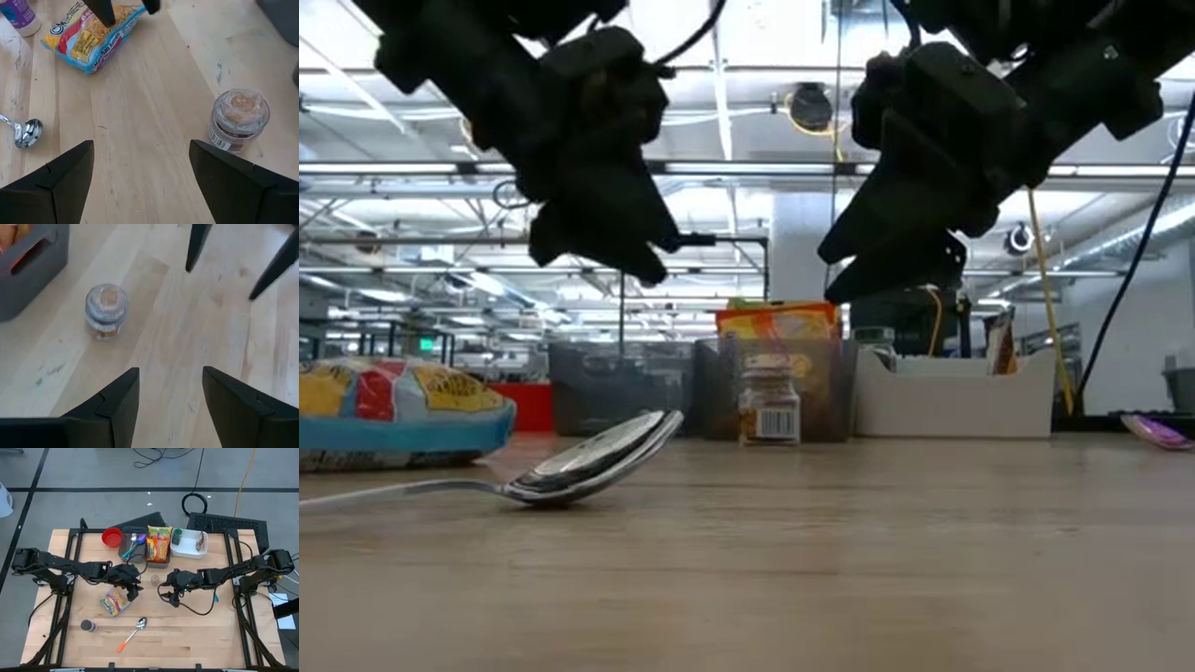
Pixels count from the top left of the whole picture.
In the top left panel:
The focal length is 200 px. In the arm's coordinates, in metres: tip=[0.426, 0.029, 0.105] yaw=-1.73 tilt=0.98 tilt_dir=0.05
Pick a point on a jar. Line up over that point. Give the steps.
Jar: pixel (238, 120)
Where the gripper would land: (164, 189)
Error right in the image: about 0.065 m
Error up in the image: about 0.032 m
Image right, in the arm's axes = (cos(yaw), sin(yaw)) = (cos(-1.73), sin(-1.73)) = (-0.159, -0.987)
Image up, in the arm's axes = (-sin(yaw), cos(yaw)) = (0.987, -0.159)
Move = error right * image right + error up * image up = 0.065 * (-0.159, -0.987) + 0.032 * (0.987, -0.159) = (0.021, -0.069) m
New position = tip + move = (0.426, 0.029) + (0.021, -0.069) = (0.447, -0.040) m
Distance to move = sqrt(0.021^2 + (-0.069)^2) = 0.072 m
Lined up already (within 0.02 m)? 0.072 >= 0.02, so no
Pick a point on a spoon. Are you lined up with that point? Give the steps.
Spoon: pixel (15, 124)
Where the gripper would land: (164, 189)
Error right in the image: about -0.188 m
Error up in the image: about 0.093 m
Image right, in the arm's axes = (cos(yaw), sin(yaw)) = (cos(-1.73), sin(-1.73)) = (-0.159, -0.987)
Image up, in the arm's axes = (-sin(yaw), cos(yaw)) = (0.987, -0.159)
Move = error right * image right + error up * image up = -0.188 * (-0.159, -0.987) + 0.093 * (0.987, -0.159) = (0.122, 0.171) m
New position = tip + move = (0.426, 0.029) + (0.122, 0.171) = (0.548, 0.200) m
Distance to move = sqrt(0.122^2 + 0.171^2) = 0.210 m
Lined up (within 0.02 m)? 0.210 >= 0.02, so no
